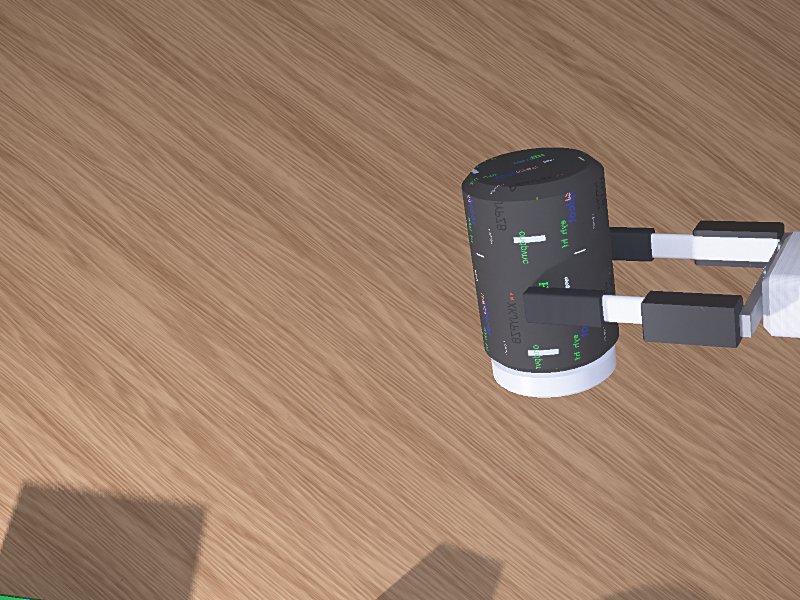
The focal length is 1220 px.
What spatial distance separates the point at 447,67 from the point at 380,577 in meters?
0.422

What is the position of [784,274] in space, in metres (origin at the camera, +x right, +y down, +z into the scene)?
(0.183, -0.012, 0.580)

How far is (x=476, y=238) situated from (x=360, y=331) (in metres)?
0.331

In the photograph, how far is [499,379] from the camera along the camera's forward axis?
2.242ft

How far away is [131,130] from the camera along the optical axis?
1.013 metres

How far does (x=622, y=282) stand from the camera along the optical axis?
0.972 m

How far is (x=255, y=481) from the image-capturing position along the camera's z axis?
93.4 cm

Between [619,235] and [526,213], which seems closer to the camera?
[526,213]

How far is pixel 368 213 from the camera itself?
99.1cm

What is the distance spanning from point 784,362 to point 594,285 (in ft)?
1.218

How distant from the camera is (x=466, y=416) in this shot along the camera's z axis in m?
0.945

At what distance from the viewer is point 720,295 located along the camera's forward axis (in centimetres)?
58.4

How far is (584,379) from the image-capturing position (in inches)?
26.08

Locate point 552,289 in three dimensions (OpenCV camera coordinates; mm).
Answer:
(78, -5, 626)

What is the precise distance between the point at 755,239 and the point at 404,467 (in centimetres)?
37.6

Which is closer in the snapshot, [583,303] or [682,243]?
[583,303]

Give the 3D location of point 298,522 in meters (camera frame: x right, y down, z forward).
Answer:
(-0.077, 0.169, 0.925)

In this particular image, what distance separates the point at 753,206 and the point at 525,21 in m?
0.246

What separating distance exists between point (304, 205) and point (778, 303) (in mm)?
492

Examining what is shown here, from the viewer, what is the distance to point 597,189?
63.2 centimetres
